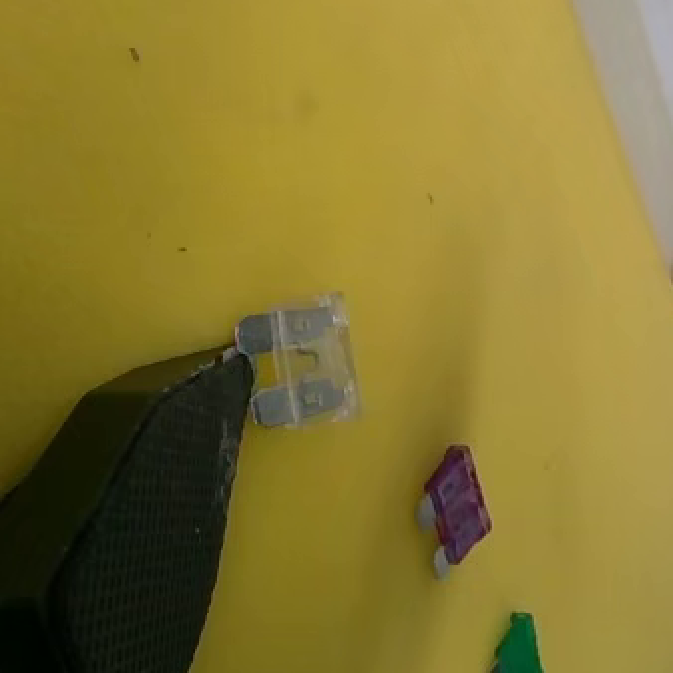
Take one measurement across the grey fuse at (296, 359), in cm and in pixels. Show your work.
Real size ≈ 1.6 cm
Opposite edges: (288, 305), (306, 423)
Size in pixels = √((306 - 288)² + (423 - 305)²) = 119 px
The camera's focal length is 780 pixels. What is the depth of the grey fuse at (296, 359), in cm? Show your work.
Depth = focal length · real size / size in pixels = 780 · 1.6 / 119 = 10.5 cm
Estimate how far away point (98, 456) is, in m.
0.06
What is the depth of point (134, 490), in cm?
6.4
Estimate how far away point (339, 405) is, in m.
0.11
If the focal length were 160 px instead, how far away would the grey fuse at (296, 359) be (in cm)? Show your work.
Depth = focal length · real size / size in pixels = 160 · 1.6 / 119 = 2.2 cm
